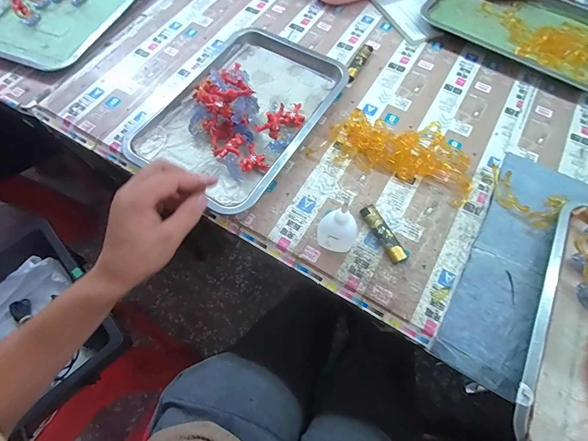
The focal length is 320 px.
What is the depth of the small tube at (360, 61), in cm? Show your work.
Opposite edges: (370, 45), (348, 82)
Actual size ≈ 6.9 cm
Size in the image = √((370 − 348)² + (82 − 45)²) = 43 px
Depth = focal length × actual size ÷ size in the image = 320 × 6.9 ÷ 43 = 51.3 cm
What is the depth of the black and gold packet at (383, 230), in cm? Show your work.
Opposite edges: (364, 207), (402, 262)
Actual size ≈ 8.2 cm
Size in the image = √((402 − 364)² + (262 − 207)²) = 67 px
Depth = focal length × actual size ÷ size in the image = 320 × 8.2 ÷ 67 = 39.2 cm
